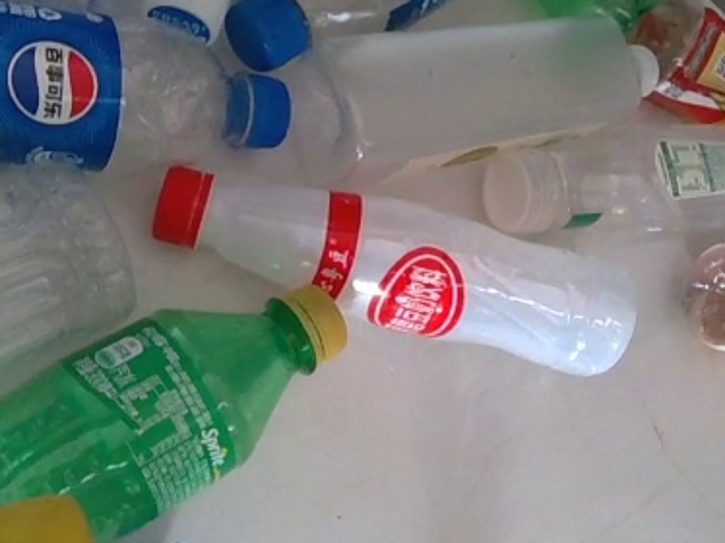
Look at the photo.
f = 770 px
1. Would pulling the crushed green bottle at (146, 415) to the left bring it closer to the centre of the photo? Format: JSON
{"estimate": "no"}
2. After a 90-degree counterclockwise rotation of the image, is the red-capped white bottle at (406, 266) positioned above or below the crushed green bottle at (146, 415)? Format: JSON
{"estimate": "above"}
